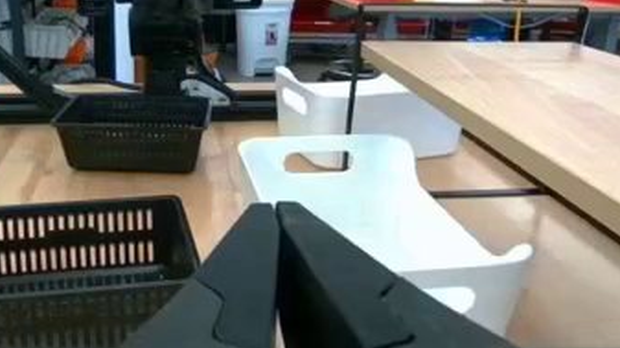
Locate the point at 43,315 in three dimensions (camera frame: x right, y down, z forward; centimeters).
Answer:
(-14.5, 7.8, 31.2)

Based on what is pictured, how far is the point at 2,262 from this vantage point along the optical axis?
0.406 metres

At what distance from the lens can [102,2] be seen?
0.546 metres

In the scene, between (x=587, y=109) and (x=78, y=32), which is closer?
(x=587, y=109)

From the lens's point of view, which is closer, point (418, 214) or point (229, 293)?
point (229, 293)

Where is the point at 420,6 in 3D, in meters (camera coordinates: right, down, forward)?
(0.437, -0.680, 2.449)

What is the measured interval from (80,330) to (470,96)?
0.882 ft

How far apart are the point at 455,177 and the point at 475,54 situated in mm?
173

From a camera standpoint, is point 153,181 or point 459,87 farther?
point 153,181

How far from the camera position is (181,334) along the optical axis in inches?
2.38

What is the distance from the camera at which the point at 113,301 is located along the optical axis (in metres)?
0.322

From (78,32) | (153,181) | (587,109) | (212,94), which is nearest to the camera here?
(587,109)

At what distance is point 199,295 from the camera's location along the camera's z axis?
0.069 m

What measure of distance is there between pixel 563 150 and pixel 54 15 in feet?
9.762

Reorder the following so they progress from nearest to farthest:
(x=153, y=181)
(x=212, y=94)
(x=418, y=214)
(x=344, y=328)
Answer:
(x=344, y=328)
(x=418, y=214)
(x=153, y=181)
(x=212, y=94)

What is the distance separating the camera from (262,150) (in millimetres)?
479

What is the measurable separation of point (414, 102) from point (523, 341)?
309mm

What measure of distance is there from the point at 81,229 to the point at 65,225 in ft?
0.041

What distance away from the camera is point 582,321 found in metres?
0.432

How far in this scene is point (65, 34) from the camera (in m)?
2.807

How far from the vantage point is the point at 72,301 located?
1.029 ft

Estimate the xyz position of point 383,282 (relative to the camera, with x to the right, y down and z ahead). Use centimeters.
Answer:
(0.8, 1.3, 7.6)

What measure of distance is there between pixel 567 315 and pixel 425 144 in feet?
0.942
